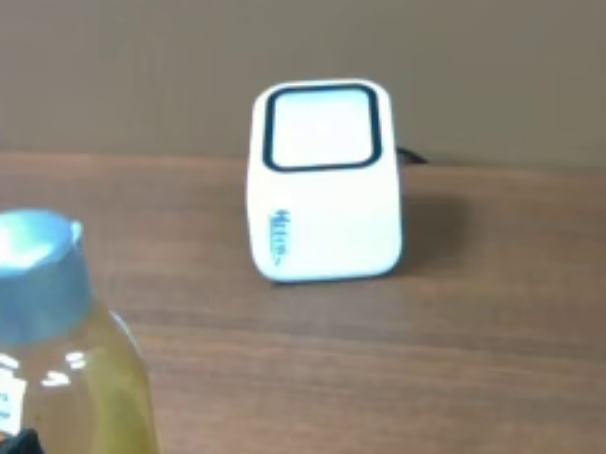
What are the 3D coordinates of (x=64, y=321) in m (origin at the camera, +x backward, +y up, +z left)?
(-0.223, -0.024, 0.059)

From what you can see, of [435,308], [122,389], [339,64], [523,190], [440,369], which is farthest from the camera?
[339,64]

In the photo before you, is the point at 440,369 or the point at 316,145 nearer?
the point at 440,369

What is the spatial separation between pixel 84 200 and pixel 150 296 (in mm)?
161

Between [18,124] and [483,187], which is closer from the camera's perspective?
[483,187]

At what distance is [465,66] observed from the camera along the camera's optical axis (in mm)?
596

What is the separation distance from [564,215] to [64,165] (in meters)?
0.404

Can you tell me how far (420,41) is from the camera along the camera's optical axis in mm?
597

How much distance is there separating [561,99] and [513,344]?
0.786 ft

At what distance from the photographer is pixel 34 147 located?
2.442 feet

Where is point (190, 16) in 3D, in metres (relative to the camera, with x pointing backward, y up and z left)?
(-0.641, 0.162, 0.083)

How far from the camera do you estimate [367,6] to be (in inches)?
23.46

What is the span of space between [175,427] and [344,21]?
13.09 inches

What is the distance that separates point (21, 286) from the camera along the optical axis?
0.215m

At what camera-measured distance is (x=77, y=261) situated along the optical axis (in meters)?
0.224

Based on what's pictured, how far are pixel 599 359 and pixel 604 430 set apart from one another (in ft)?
0.170

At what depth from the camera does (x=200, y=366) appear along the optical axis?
0.441 meters

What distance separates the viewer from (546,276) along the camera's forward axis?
0.476 meters

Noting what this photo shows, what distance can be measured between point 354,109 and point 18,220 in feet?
1.056

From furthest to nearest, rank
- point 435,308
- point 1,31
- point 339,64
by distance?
point 1,31
point 339,64
point 435,308

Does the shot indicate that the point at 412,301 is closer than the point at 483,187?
Yes

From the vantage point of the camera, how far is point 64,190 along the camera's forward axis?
0.662 metres

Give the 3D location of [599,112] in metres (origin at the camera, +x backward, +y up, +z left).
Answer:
(-0.582, 0.086, -0.221)
